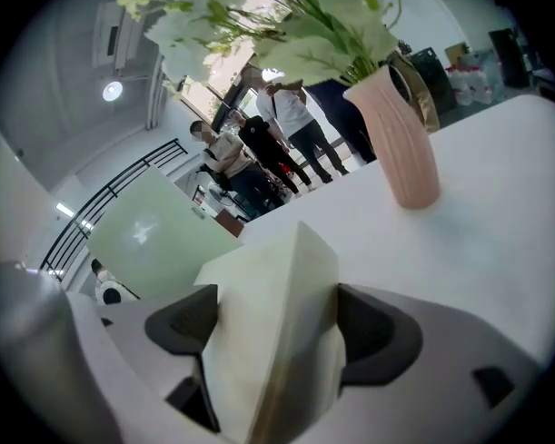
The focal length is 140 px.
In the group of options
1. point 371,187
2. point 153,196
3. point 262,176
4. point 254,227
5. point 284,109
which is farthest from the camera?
point 262,176

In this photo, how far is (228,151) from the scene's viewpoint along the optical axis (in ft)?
4.39

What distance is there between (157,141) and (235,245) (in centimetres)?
543.5

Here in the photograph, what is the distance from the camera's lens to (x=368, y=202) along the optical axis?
0.576ft

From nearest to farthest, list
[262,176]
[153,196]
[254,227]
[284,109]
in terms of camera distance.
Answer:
[153,196]
[254,227]
[284,109]
[262,176]

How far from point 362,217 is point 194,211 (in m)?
0.32

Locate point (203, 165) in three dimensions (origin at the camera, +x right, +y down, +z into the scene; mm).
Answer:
(-885, -674, 1447)

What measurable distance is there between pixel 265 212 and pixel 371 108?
165.8cm

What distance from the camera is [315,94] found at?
0.87 metres

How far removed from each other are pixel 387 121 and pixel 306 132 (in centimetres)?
152.3

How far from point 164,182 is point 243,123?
189.4 centimetres

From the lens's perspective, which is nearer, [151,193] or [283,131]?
[151,193]

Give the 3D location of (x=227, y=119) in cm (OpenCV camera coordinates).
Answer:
(-131.2, -269.9, 294.3)

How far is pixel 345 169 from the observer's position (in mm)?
1673

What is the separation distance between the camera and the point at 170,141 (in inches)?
133.72

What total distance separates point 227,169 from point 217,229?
1.32 metres

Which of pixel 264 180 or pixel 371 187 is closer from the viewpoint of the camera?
pixel 371 187

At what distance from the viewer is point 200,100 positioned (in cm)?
266.1

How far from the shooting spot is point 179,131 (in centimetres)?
330.0

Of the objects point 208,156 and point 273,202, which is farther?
point 273,202

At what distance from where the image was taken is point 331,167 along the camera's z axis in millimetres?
2177

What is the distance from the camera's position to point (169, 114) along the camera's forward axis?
291.7 centimetres

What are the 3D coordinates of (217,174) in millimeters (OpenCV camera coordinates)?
(-681, -535, 1424)
